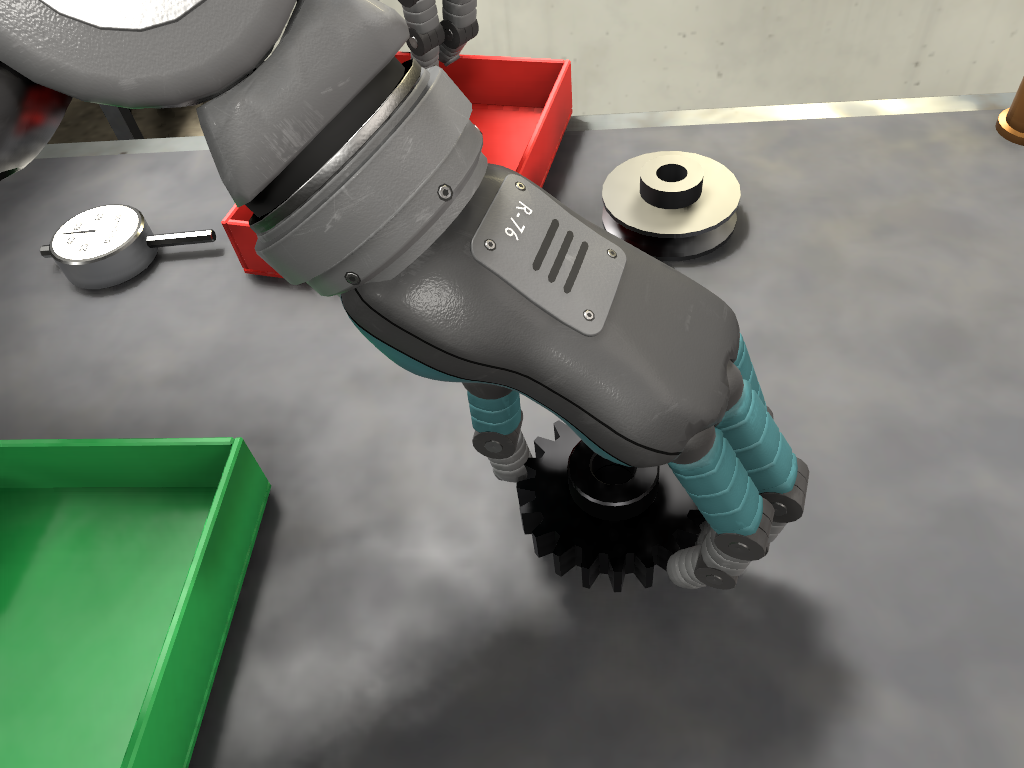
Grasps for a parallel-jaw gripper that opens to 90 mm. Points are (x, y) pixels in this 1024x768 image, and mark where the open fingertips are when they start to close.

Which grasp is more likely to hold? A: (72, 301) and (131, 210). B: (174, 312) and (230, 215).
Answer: A

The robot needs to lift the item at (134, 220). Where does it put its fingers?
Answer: [[74, 303], [154, 211]]

